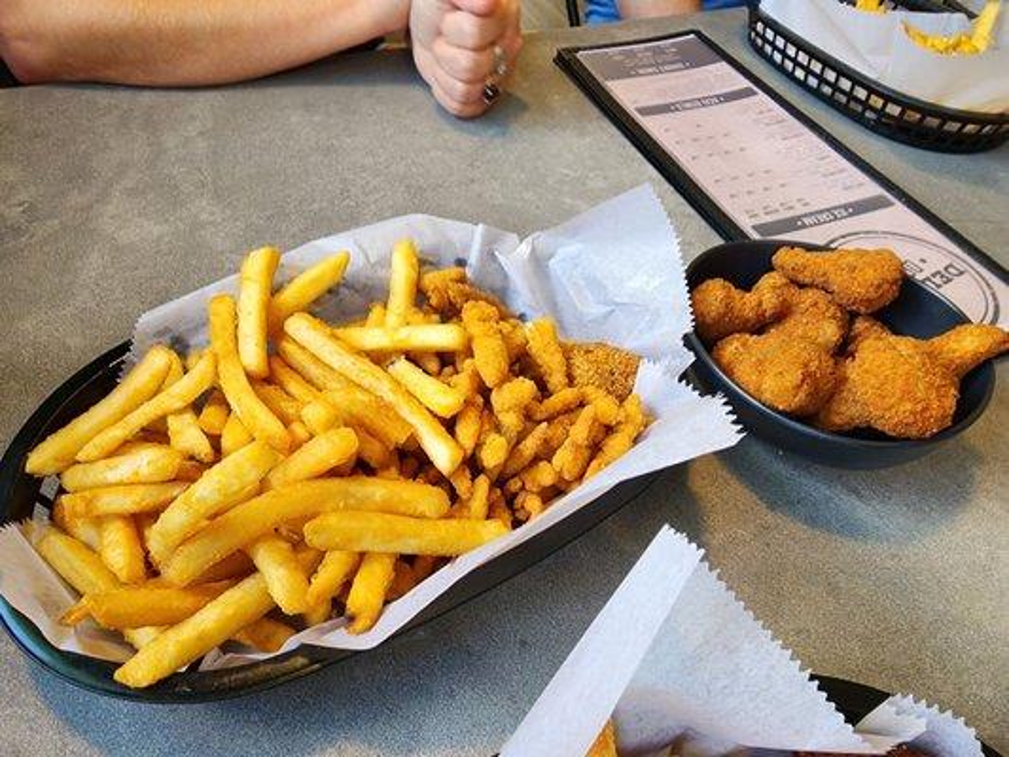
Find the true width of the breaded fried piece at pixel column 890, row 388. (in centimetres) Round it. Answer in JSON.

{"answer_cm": 5}

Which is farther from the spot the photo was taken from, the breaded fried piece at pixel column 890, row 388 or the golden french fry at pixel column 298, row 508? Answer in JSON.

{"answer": "breaded fried piece"}

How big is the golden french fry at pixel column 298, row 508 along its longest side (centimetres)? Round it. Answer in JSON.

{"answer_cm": 10}

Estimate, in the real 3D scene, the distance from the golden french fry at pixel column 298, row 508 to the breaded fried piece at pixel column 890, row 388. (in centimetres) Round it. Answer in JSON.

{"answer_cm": 24}

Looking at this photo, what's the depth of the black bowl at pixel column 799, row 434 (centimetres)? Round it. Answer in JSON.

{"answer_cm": 51}

